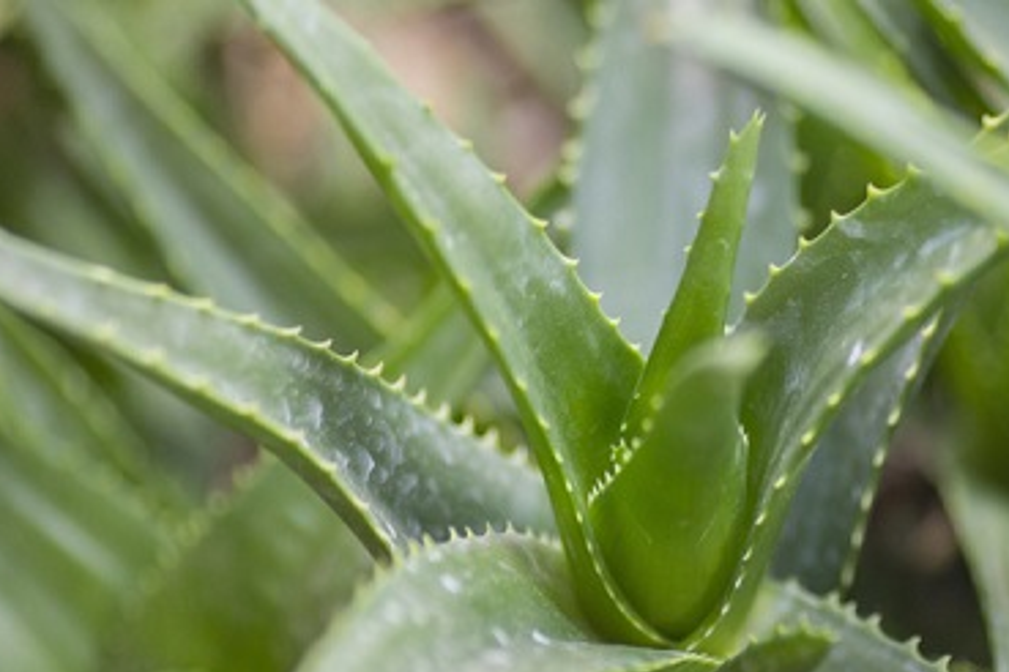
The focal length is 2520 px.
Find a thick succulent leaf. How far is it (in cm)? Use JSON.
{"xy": [838, 340], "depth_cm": 70.5}
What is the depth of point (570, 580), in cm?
73.8
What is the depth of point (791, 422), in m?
0.709
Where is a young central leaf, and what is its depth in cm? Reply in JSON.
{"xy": [682, 493], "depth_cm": 69.1}
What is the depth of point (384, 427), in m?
0.757
